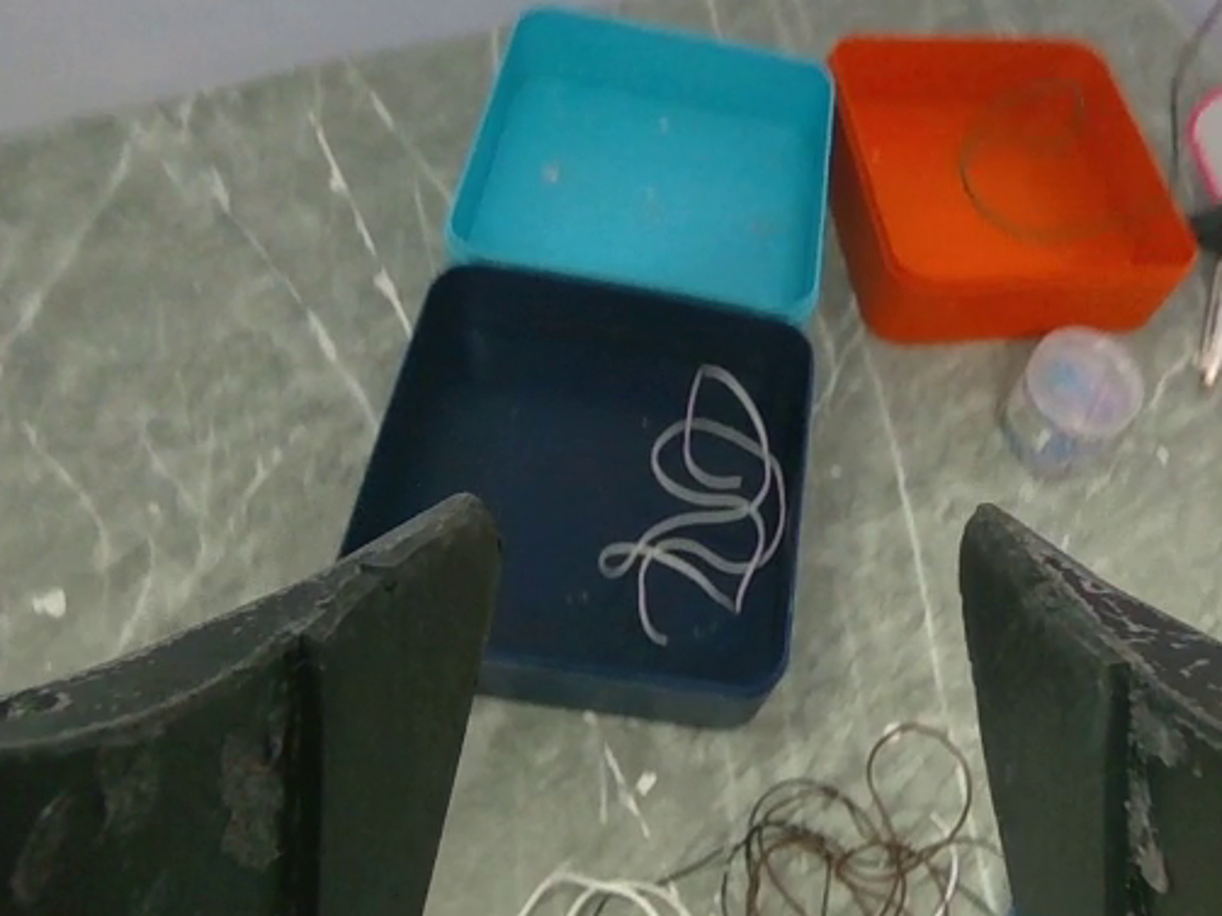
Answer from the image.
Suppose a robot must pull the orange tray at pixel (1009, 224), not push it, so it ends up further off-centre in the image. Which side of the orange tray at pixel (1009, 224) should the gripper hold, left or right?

right

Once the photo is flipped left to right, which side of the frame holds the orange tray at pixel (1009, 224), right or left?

left

